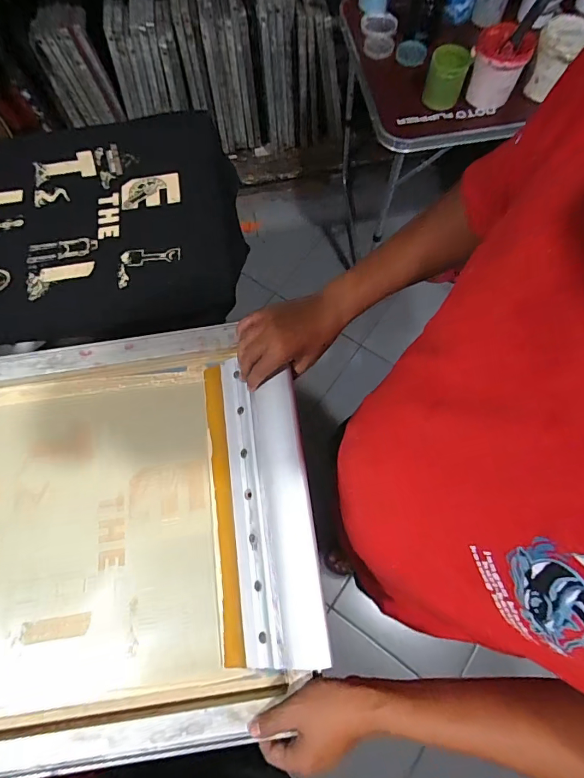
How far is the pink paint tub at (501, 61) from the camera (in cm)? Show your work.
Endpoints: (515, 24), (473, 108)
Physical size ~ 22.0 cm
Apparent size = sqrt((515 - 473)**2 + (108 - 24)**2) = 94 px
Focal length ~ 430 px
Distance = focal length * physical size / apparent size = 430 * 22.0 / 94 = 100.6 cm
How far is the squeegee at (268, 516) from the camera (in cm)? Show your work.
Endpoints: (235, 359), (276, 671)
Physical size ~ 36.5 cm
Apparent size = sqrt((276 - 235)**2 + (671 - 359)**2) = 315 px
Distance = focal length * physical size / apparent size = 430 * 36.5 / 315 = 49.8 cm
